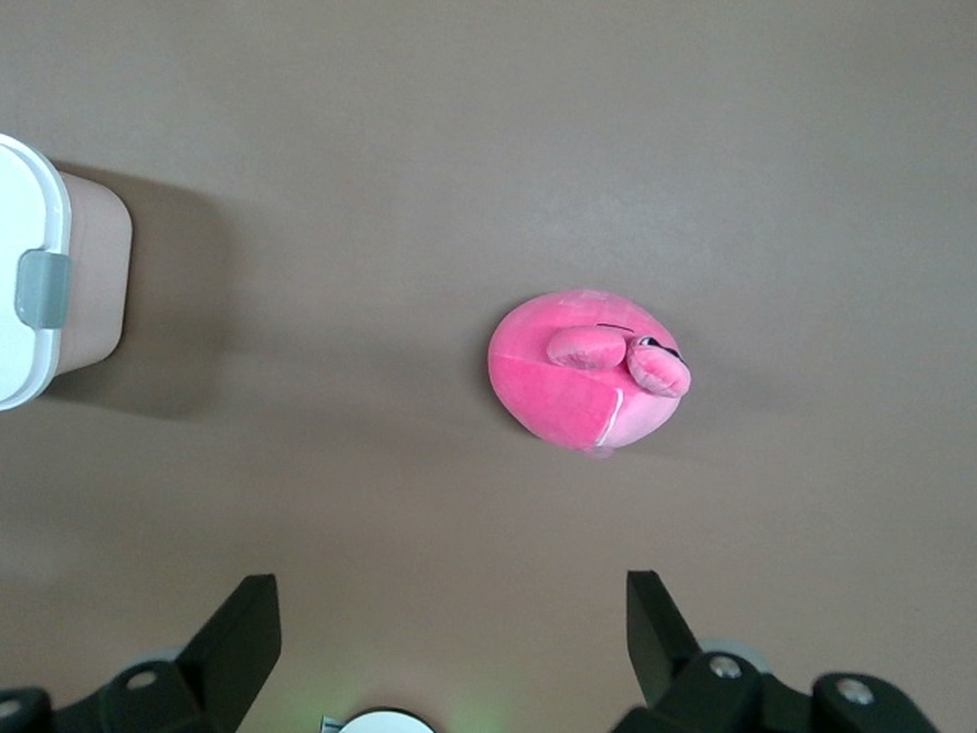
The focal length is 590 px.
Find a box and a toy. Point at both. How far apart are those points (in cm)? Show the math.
Box: at (48, 292), depth: about 48.2 cm
Toy: at (577, 373), depth: about 50.0 cm
Difference in the image plane: about 44.3 cm
Depth difference = 50.0 - 48.2 = 1.8 cm
Total distance = sqrt(difference in the image plane^2 + depth difference^2) = sqrt(44.3^2 + 1.8^2) = 44.3 cm
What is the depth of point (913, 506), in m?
0.65
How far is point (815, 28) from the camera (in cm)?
58.2
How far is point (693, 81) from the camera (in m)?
0.59
